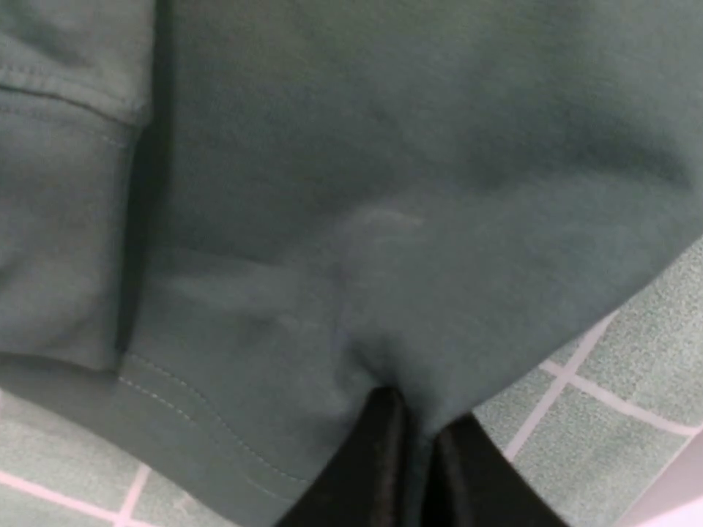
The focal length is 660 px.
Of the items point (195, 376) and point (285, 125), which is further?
point (195, 376)

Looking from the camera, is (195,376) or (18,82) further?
(195,376)

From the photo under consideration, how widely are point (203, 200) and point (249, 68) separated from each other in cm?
3.1

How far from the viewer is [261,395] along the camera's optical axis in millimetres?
161

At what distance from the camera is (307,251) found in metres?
0.15

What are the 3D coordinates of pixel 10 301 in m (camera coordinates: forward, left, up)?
(0.145, 0.071, -0.008)

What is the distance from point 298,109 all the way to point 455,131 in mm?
32

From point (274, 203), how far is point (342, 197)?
15 mm

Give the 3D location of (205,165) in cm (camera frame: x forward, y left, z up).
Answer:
(14.2, 3.0, 2.1)

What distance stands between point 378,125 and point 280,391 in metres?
0.07

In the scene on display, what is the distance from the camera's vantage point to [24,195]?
0.448ft

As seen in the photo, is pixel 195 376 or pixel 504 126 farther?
pixel 195 376

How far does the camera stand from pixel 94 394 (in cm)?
16.8

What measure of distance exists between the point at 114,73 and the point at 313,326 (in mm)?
66

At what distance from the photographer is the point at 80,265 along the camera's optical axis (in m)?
0.14

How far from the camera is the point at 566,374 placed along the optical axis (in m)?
0.15

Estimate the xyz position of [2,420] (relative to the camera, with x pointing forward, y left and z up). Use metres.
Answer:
(0.170, 0.085, -0.039)

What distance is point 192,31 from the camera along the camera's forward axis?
0.425 feet

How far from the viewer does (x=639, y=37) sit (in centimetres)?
12.6

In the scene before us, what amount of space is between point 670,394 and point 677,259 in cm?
3.4

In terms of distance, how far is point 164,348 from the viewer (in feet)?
0.53
